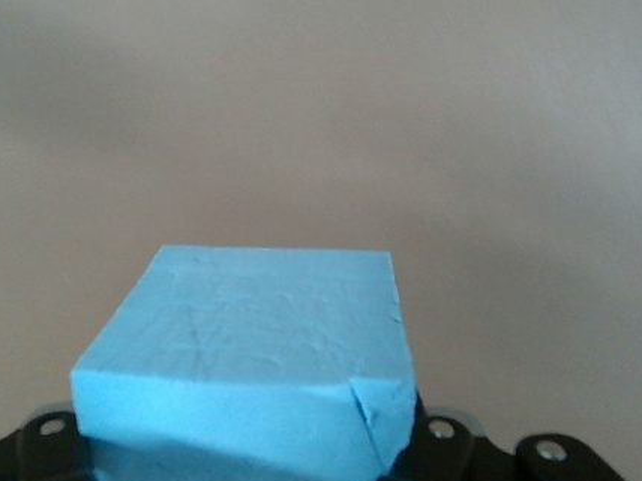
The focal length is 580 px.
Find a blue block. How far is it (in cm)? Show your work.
Position in the image: (243, 393)
Edge pixels: (72, 386), (414, 386)
Span in pixels = 414 - 72 = 342 px
Physical span ~ 6.2 cm
Depth = focal length * physical span / span in pixels = 580 * 6.2 / 342 = 10.5 cm
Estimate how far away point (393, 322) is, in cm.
12.1
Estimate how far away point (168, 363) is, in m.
0.107
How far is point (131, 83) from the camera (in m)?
0.383
